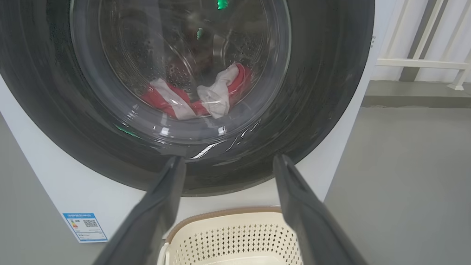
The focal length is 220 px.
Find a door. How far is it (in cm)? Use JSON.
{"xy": [326, 80], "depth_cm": 30.6}
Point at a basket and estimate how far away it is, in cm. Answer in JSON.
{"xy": [229, 251], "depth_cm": 52.5}
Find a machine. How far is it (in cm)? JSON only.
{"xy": [71, 185], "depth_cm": 44.0}
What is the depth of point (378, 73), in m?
1.385
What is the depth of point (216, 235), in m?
0.502
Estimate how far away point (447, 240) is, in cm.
56.6
